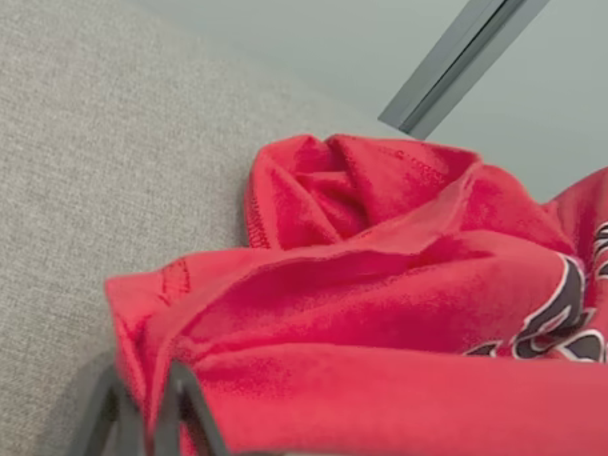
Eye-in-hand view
distance from camera to the point at <200, 182>?

25.9 cm

Out of the point at <299, 38> and the point at <107, 222>, which one is the farther away?

the point at <299, 38>

Which sits closer to the camera, the point at <18, 286> or the point at <275, 175>, in this frame?

the point at <18, 286>

camera to the point at <411, 188> distance pls

27.5 cm

What's the 3D distance the point at <222, 111> to the point at <411, 188>?

9.8 cm

What's the depth of the point at <222, 111> in this frame?

31.7 cm

